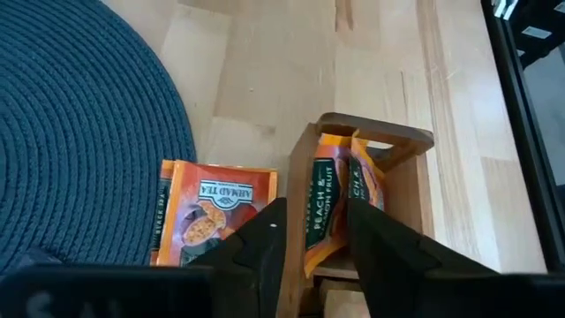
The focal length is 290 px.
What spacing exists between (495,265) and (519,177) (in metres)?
0.090

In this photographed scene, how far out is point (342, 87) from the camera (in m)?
0.246

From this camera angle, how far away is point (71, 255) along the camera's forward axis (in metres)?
0.159

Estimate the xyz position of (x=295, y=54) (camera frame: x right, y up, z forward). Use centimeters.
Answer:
(0.9, 9.3, 24.8)

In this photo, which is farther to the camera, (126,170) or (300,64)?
(300,64)

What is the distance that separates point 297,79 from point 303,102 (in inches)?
0.87

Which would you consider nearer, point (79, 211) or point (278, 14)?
point (79, 211)

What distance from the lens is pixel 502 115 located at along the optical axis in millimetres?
281

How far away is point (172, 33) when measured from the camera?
0.743 feet

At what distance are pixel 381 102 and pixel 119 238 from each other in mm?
223

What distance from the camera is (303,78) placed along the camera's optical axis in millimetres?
241

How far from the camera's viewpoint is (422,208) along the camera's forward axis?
0.166 metres

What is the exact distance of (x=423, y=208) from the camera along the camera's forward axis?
0.166 metres

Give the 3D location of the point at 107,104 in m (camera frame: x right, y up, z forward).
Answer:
(-0.121, 0.038, 0.192)

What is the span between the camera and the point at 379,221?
0.082 m

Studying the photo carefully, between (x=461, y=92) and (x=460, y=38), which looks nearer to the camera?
(x=461, y=92)

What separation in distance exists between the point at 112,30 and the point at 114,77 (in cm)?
4.2

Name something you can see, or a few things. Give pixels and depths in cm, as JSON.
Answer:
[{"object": "round mat", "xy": [79, 132], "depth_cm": 18.2}]
